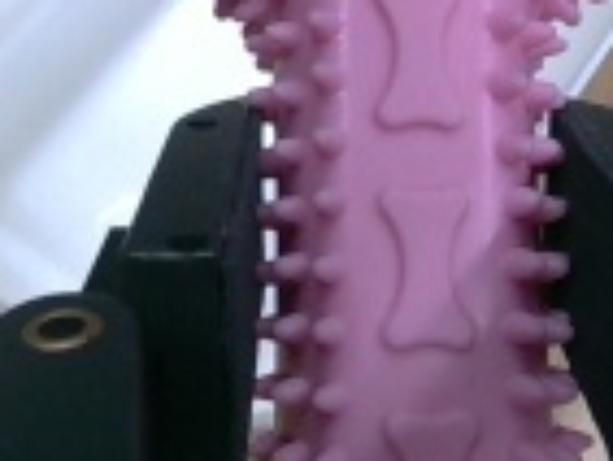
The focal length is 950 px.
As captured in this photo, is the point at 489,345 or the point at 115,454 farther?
the point at 489,345

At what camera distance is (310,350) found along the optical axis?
87 millimetres

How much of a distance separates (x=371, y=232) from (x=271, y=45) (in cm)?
2.4

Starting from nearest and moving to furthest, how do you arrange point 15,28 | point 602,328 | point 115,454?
point 115,454 → point 602,328 → point 15,28

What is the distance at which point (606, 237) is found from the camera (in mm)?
84

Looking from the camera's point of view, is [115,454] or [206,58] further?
[206,58]

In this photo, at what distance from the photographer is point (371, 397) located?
0.279 ft

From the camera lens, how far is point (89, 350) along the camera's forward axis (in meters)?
0.069

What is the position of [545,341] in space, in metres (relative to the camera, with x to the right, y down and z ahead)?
(0.022, 0.010, 0.088)

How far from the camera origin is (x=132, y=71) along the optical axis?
0.329 m

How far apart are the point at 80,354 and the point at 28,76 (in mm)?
274

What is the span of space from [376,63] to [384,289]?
0.023 metres

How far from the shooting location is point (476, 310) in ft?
0.288

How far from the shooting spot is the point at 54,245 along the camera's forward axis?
12.22 inches

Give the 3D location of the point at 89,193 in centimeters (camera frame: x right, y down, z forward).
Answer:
(-7.3, -1.3, 31.7)

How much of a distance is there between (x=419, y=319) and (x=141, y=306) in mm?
26

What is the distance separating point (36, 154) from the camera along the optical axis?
12.53 inches

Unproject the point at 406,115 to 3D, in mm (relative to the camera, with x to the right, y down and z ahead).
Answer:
(10, -11, 92)

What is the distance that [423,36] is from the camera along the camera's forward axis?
9.4cm

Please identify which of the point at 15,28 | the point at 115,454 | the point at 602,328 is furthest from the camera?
the point at 15,28

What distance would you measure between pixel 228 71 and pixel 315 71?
0.246 meters
